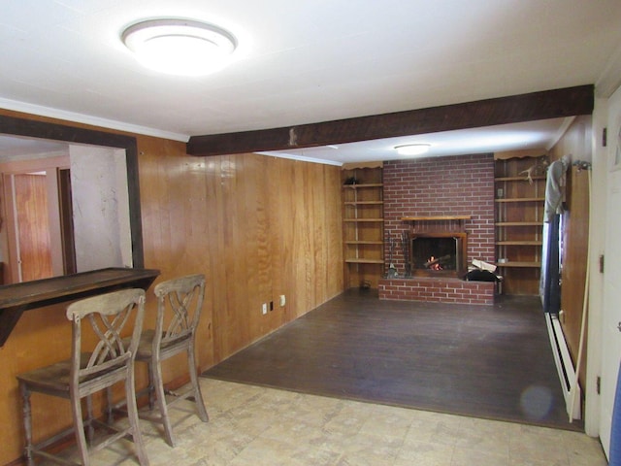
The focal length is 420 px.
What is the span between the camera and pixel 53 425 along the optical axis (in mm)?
2639

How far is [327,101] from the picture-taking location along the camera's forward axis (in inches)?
101

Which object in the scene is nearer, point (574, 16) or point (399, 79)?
point (574, 16)

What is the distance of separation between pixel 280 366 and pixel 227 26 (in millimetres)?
3131

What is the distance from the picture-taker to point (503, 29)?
158cm

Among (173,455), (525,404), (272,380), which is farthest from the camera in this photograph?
(272,380)

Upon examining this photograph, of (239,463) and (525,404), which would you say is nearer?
(239,463)

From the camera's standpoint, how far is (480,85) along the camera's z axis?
2.32 meters

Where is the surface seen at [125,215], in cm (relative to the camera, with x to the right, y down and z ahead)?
(-140, -14, 319)

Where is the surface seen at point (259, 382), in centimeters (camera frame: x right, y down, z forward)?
(-43, 127, 357)

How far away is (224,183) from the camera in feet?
13.8

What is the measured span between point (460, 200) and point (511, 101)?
13.4 ft

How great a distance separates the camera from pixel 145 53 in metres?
1.59

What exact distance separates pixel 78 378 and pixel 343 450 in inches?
61.1

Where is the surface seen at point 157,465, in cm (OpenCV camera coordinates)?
(-89, 136, 245)

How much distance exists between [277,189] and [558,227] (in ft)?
9.90

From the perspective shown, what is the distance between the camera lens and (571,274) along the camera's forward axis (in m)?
3.40

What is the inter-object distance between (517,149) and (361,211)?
2.61 meters

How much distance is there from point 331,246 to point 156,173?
3783 millimetres

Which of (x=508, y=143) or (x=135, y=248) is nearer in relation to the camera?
(x=135, y=248)

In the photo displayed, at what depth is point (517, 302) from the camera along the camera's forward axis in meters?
6.00

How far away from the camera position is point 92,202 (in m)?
3.25

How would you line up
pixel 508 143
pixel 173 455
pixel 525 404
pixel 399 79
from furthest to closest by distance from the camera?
1. pixel 508 143
2. pixel 525 404
3. pixel 173 455
4. pixel 399 79
